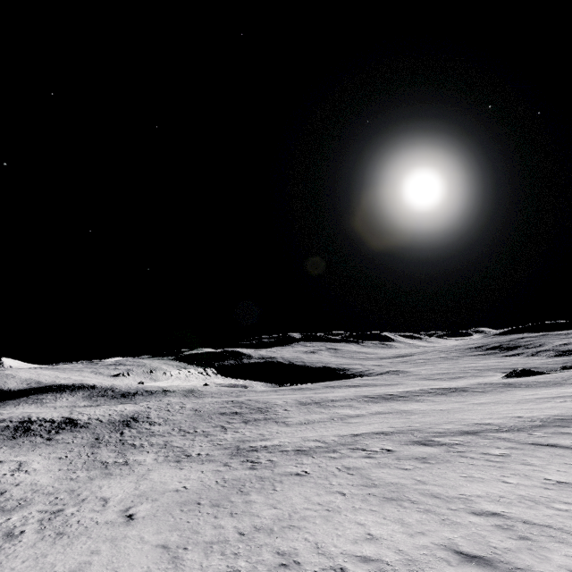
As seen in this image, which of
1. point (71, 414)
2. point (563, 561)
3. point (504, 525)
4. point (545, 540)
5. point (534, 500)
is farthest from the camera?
point (71, 414)

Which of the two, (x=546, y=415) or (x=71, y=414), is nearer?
(x=546, y=415)

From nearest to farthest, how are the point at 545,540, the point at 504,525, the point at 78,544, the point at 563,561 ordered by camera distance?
1. the point at 563,561
2. the point at 545,540
3. the point at 504,525
4. the point at 78,544

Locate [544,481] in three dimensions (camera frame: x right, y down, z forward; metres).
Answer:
(9.93, 7.49, 10.98)

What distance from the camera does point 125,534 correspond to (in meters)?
11.0

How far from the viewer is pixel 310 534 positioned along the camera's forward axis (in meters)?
9.20

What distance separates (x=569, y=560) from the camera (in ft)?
21.8

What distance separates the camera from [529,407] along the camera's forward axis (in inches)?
1064

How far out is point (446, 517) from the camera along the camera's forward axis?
9.19m

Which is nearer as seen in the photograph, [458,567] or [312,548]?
[458,567]

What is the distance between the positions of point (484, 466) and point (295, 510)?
29.7 feet

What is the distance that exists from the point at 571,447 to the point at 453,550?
1216 centimetres

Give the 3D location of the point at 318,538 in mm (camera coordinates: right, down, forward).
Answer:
(1011, 7828, 8867)

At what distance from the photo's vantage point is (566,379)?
46.5m

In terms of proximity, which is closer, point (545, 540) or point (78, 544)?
point (545, 540)

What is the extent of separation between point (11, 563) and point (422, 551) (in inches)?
532

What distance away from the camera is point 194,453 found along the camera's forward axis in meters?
25.4

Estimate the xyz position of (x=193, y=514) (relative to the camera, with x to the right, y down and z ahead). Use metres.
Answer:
(-3.92, 9.69, 12.13)

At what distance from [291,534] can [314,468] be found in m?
7.30

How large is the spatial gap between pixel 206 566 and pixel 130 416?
4481 cm

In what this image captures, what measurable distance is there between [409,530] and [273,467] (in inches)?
415

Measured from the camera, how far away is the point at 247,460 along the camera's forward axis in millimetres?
20359

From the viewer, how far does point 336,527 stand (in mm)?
9367
